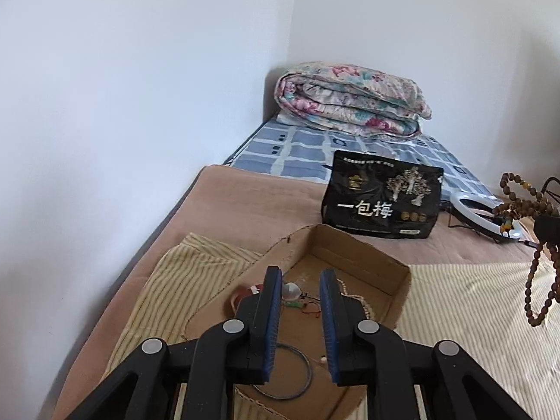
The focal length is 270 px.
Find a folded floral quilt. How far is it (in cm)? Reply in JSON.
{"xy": [348, 99], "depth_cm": 111.9}
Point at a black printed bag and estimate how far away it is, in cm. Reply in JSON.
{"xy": [384, 206], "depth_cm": 48.8}
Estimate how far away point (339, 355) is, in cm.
7.0
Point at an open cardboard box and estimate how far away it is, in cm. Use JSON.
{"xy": [400, 282], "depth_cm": 34.8}
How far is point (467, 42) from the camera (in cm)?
123.0
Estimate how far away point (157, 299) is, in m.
0.296
